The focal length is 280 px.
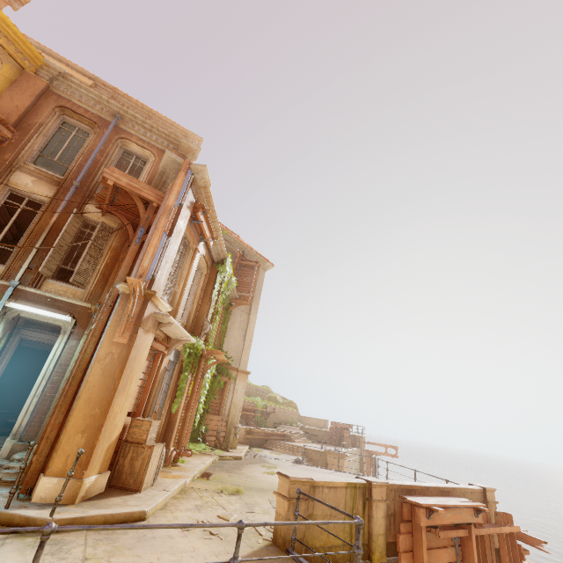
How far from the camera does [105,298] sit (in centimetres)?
763

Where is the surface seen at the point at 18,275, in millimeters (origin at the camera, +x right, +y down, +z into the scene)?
(-8102, -176, 8656)

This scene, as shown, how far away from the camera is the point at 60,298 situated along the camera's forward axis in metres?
9.11

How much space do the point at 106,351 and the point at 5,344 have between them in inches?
255

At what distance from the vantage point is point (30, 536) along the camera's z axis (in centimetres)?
446

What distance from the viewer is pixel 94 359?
21.3 ft

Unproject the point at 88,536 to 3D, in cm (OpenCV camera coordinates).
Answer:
(-325, 429, 474)

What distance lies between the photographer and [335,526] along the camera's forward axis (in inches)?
240

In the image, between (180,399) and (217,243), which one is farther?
(217,243)

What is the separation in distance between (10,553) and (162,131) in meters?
13.8

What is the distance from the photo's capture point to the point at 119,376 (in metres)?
6.54

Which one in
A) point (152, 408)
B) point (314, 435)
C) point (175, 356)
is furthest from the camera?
point (314, 435)

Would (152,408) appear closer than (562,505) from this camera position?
Yes

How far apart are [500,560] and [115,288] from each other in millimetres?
13304

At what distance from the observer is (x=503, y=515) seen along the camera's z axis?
8.62 metres

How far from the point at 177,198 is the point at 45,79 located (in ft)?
28.4

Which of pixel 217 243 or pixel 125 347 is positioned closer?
pixel 125 347

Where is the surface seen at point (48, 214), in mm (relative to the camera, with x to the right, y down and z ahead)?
(-8046, -2327, 9734)

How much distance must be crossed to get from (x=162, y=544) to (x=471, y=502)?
7.87 metres

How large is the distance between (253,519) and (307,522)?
367 cm

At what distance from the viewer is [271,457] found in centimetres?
1694

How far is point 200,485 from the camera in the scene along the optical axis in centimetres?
878

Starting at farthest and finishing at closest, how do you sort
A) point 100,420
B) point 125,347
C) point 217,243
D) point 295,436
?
1. point 295,436
2. point 217,243
3. point 125,347
4. point 100,420
